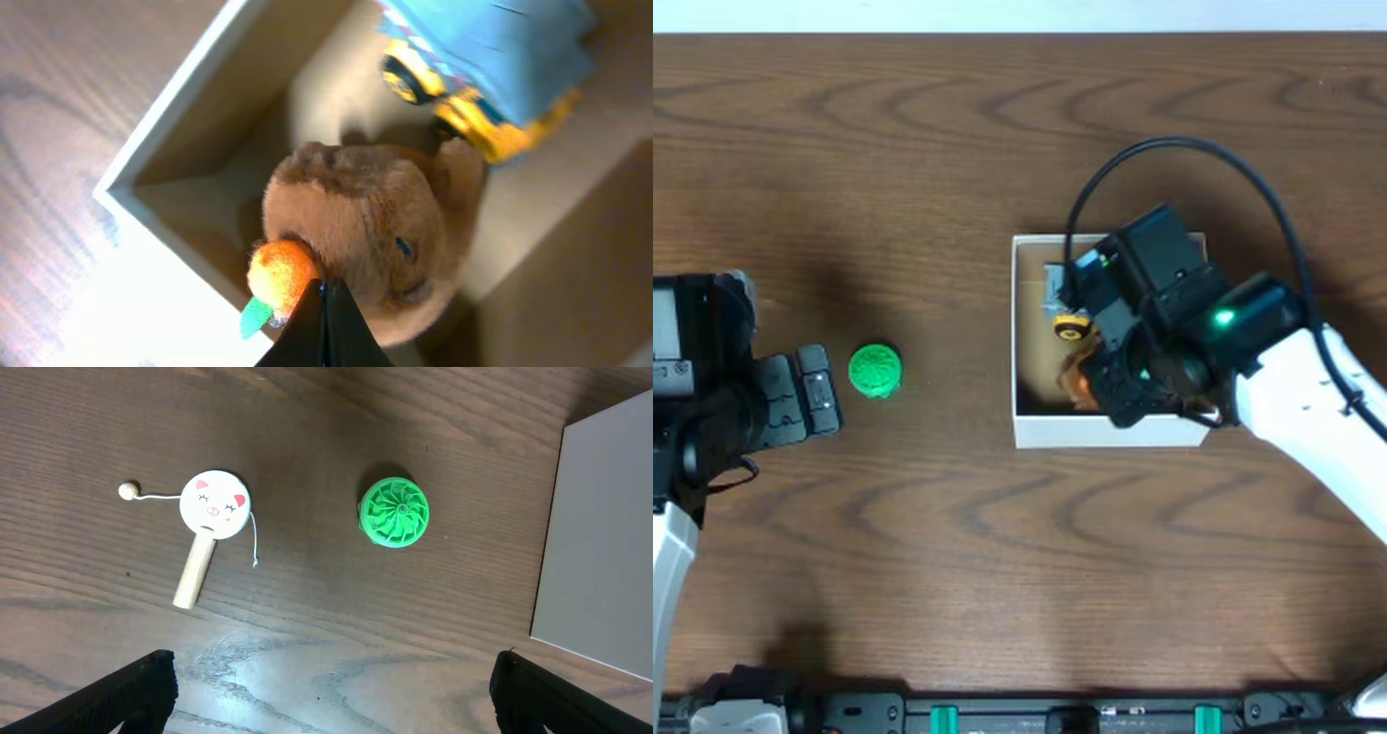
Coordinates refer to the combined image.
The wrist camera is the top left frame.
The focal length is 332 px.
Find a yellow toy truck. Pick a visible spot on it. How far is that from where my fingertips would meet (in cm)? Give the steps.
Where the fingertips would meet: at (322, 303), depth ≈ 9.5 cm
Yellow toy truck: at (490, 70), depth ≈ 12.4 cm
Ahead = object depth - fingertip depth = 12.4 - 9.5 = 2.9 cm
Right of the fingertips ≈ 6.3 cm
Down from the fingertips ≈ -7.7 cm
Total distance = √(ahead² + right² + down²) = √(2.9² + 6.3² + (-7.7)²) = 10.4 cm
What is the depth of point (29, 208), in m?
0.237
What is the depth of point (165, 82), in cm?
21.7
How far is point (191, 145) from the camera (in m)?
0.154
